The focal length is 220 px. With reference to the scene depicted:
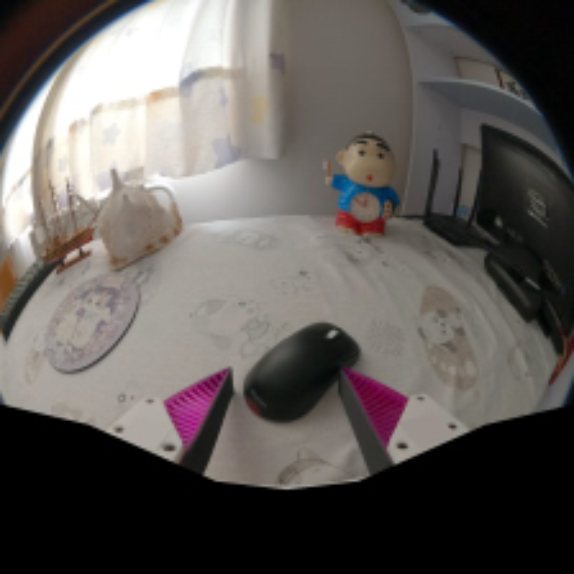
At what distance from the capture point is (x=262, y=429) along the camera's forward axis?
164 millimetres

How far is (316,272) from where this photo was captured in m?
0.345

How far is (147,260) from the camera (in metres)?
0.369

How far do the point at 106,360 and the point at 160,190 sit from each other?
60.9 cm

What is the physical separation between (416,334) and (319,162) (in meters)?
0.617

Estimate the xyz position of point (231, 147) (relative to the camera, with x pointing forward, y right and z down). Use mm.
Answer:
(552, -162, -407)

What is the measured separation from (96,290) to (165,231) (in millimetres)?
198

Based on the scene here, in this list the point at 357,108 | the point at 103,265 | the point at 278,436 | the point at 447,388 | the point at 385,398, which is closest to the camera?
the point at 385,398

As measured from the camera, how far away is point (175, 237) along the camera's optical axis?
446 millimetres

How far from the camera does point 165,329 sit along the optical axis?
0.245 metres

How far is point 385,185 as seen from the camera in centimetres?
38.1

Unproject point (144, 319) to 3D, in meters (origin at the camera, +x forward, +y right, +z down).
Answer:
(0.256, -0.192, 0.044)

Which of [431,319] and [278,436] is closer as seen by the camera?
[278,436]

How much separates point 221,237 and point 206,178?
349mm

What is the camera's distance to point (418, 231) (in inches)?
19.88

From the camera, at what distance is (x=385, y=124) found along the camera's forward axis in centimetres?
56.0

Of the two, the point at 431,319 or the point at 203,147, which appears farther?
the point at 203,147

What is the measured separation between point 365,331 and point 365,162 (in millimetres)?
305

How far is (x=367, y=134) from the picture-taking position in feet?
1.168

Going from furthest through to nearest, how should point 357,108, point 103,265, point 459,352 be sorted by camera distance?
point 357,108, point 103,265, point 459,352

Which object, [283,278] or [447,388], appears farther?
[283,278]

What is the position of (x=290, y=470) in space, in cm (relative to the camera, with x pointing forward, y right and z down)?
(13.4, 0.3, 14.8)

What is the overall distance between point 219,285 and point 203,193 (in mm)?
505
